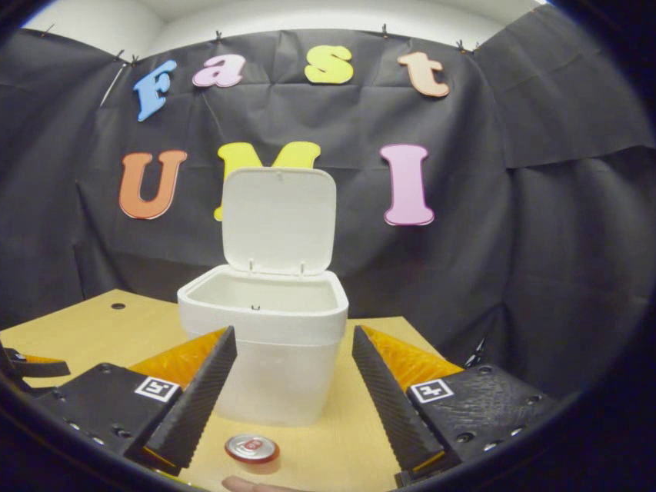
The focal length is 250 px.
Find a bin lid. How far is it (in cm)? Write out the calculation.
Location: (278, 198)
Edges: (222, 218), (334, 223)
Size in the image = √((334 - 222)² + (223 - 218)²) = 112 px
Actual size ≈ 19.4 cm
Depth = focal length × actual size / size in the image = 250 × 19.4 / 112 = 43.3 cm
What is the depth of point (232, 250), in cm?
42.5
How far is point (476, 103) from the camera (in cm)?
66.9
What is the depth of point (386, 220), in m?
0.747
